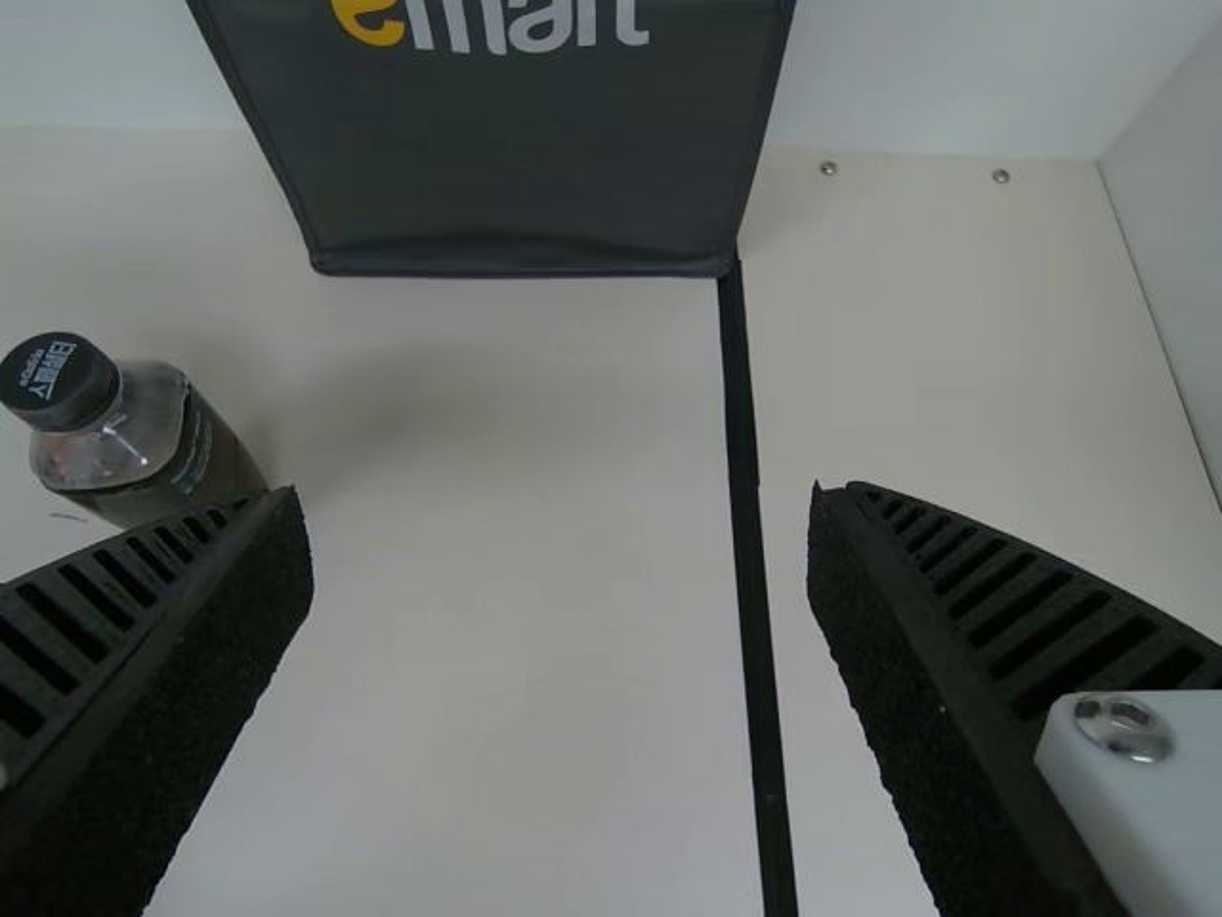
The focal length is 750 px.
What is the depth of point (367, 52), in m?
0.364
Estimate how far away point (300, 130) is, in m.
0.417
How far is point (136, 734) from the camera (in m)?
0.071
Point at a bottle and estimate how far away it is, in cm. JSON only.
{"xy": [128, 444], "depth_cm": 32.6}
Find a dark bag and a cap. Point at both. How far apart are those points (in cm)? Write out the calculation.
Dark bag: pixel (447, 138), depth ≈ 41.4 cm
Cap: pixel (58, 381), depth ≈ 29.8 cm
Offset across the image ≈ 19.6 cm
Depth offset = 41.4 − 29.8 = 11.6 cm
Distance = √(offset across the image² + depth offset²) = √(19.6² + 11.6²) = 22.8 cm
